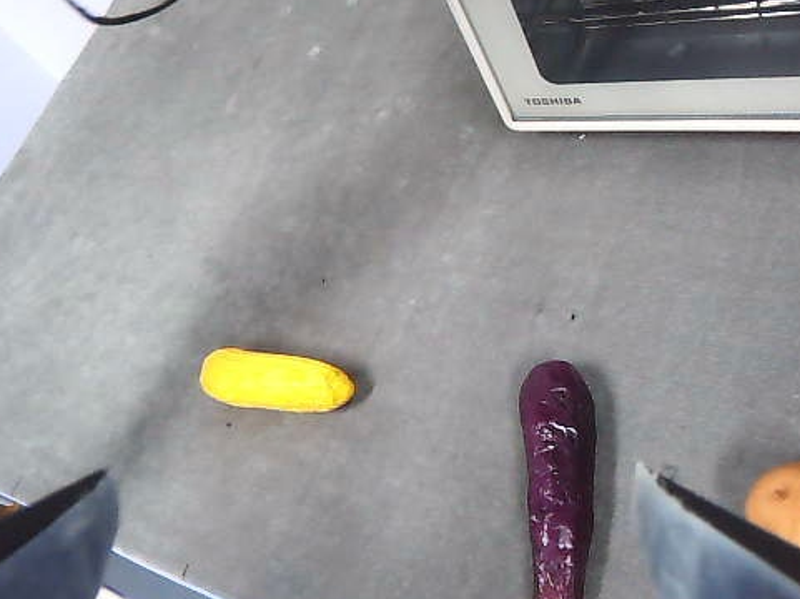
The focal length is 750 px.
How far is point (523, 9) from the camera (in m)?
0.463
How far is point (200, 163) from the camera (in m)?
0.766
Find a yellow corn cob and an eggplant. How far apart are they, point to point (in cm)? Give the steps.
Yellow corn cob: at (241, 378), depth ≈ 55.3 cm
Eggplant: at (556, 395), depth ≈ 44.0 cm
Difference in the image plane ≈ 20.6 cm
Depth difference = 55.3 − 44.0 = 11.3 cm
Total distance = √(difference in the image plane² + depth difference²) = √(20.6² + 11.3²) = 23.5 cm
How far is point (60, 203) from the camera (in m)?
0.848
